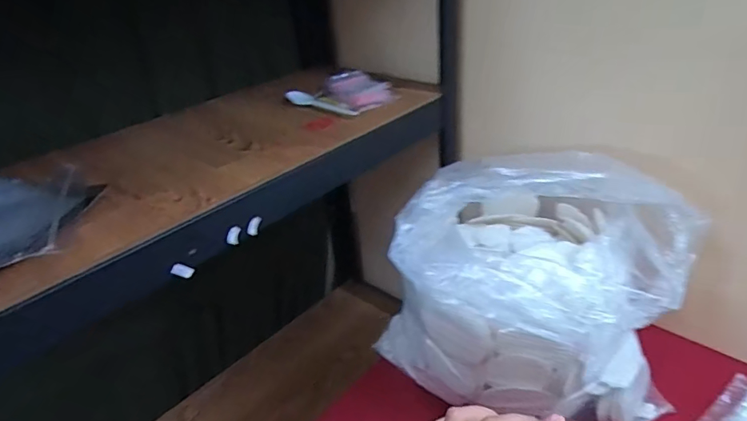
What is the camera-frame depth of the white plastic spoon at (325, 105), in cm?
68.9
